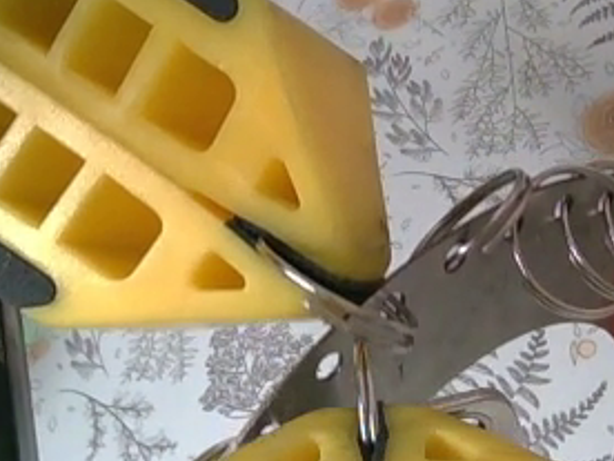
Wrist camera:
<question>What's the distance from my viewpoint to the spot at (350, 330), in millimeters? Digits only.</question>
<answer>109</answer>
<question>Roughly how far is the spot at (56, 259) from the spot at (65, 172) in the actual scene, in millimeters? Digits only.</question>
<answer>12</answer>
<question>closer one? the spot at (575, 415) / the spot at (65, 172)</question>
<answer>spot at (65, 172)</answer>
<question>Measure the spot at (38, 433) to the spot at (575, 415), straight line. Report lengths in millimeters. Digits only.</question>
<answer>263</answer>
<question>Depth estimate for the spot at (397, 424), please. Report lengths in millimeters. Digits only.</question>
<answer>87</answer>
